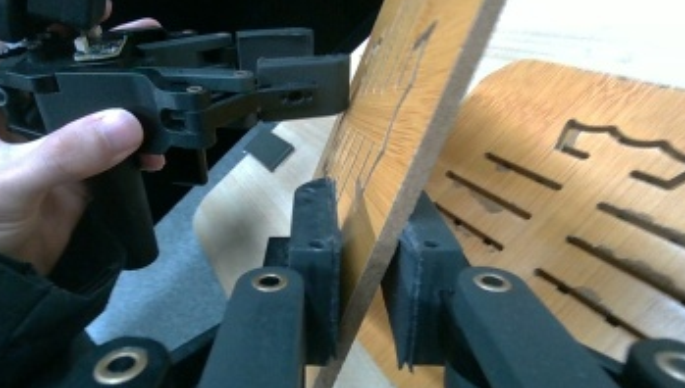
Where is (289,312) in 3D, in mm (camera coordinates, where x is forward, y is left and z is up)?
(62, 8, -17)

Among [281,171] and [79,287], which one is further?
[281,171]

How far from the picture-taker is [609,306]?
0.122 m

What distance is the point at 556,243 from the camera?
5.54 inches

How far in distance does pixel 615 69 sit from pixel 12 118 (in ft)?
0.768

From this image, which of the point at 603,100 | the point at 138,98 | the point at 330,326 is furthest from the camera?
the point at 603,100

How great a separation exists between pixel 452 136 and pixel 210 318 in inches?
43.96

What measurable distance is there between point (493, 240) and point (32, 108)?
172 mm

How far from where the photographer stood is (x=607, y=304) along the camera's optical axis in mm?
123

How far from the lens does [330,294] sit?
7.6 centimetres

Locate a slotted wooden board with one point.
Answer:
(415, 79)

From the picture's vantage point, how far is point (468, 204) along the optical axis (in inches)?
6.58

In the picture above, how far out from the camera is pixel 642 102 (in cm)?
15.4

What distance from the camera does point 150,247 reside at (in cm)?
21.3

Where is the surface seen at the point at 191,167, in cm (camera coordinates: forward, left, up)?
(18.0, 6.5, 1.1)

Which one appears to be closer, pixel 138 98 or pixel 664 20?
pixel 138 98

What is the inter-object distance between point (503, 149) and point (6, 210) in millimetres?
186

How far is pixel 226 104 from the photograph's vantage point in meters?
0.147
